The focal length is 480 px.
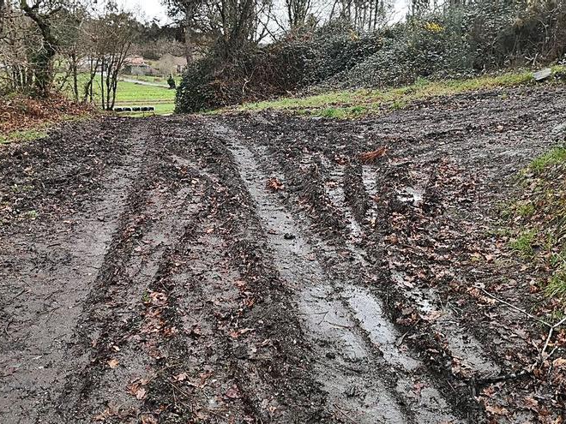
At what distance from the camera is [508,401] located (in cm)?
319

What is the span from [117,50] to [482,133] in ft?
57.2

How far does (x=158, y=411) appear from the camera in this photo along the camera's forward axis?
3.10 m

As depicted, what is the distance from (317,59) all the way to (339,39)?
131 centimetres

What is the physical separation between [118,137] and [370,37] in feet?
45.4

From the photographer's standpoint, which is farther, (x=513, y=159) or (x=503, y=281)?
(x=513, y=159)

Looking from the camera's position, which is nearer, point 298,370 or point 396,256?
point 298,370

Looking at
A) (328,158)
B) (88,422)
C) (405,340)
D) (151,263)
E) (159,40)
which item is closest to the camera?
(88,422)

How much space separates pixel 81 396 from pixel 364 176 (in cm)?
503

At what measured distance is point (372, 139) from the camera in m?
9.04

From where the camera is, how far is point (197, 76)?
20.6 metres

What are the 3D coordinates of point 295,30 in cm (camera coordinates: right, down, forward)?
(60, -883, 2312)

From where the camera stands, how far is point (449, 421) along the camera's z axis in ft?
10.2

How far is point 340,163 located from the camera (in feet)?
25.6

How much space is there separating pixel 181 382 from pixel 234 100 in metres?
17.6

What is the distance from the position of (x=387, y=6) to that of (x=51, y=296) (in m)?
27.0

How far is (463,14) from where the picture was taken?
16467 millimetres

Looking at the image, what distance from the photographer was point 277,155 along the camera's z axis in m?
8.58

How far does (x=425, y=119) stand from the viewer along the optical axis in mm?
10225

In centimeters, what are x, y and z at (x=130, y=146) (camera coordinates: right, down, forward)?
(-312, -134, 971)

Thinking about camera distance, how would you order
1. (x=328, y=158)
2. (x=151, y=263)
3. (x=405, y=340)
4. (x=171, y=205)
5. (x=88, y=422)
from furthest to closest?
(x=328, y=158), (x=171, y=205), (x=151, y=263), (x=405, y=340), (x=88, y=422)

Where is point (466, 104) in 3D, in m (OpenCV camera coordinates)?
(4.30, -2.52, 11.17)

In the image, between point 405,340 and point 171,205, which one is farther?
point 171,205
